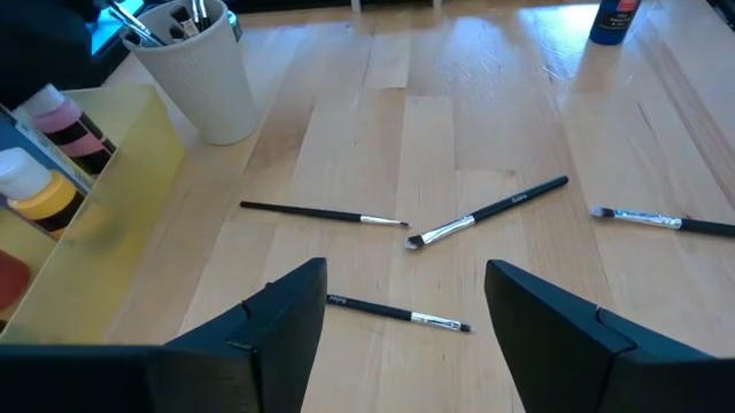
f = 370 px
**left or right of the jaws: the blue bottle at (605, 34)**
right

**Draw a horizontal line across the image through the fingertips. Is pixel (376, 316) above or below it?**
below

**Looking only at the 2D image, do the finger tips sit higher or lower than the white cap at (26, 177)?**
lower

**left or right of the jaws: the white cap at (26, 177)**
left

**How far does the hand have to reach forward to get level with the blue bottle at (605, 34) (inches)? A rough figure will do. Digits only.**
13

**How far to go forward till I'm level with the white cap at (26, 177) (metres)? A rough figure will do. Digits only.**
0.12

